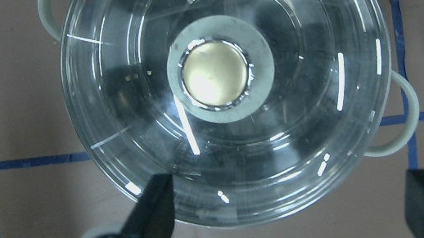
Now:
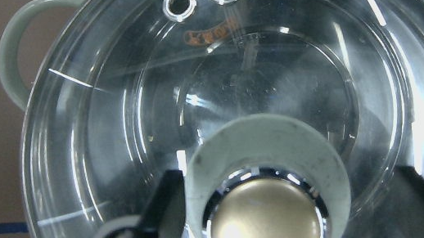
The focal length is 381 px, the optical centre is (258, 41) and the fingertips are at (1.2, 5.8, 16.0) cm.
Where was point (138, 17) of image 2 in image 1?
out of view
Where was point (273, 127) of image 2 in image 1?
[221, 22]
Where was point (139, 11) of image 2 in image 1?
out of view
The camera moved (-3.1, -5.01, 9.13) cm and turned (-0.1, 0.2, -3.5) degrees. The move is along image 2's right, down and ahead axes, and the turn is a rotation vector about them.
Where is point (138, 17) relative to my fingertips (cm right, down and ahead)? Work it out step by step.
Same point in image 1: out of view, so can't triangulate
Estimated depth ≈ 20.1 cm
Right of the camera = (x - centre x) · depth / focal length = (138 - 258) · 20.1 / 381 = -6.3 cm
Down from the camera = (y - centre y) · depth / focal length = (17 - 41) · 20.1 / 381 = -1.3 cm
Offset = (right, down, depth) - fingertips = (-6.3, -1.3, 20.1) - (1.2, 5.8, 16.0) = (-7.5, -7.1, 4.1) cm
Would the fingertips close on that exact spot? no
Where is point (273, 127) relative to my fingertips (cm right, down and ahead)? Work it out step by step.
Same point in image 1: (221, 22)
Lens distortion: small
Corrected for the turn = (221, 22) rotated by (0.1, -0.2, 3.5) degrees = (221, 19)
Disparity in y = 19 - 127 = -108 px
Pixels from centre = 19 - 41 = -22 px
Depth = (focal length · move down - pixels from centre · move ahead) / disparity = (381 · (-5.01) - (-22) · 9.13) / (-108) = (-1908.81 - (-200.86)) / (-108) = -1707.95 / (-108) = 15.8 cm
Right of the camera = (x - centre x) · depth / focal length = (273 - 258) · 15.8 / 381 = 0.6 cm
Down from the camera = (y - centre y) · depth / focal length = (127 - 41) · 15.8 / 381 = 3.6 cm
Offset = (right, down, depth) - fingertips = (0.6, 3.6, 15.8) - (1.2, 5.8, 16.0) = (-0.6, -2.2, -0.2) cm
Would the fingertips close on that exact spot? no
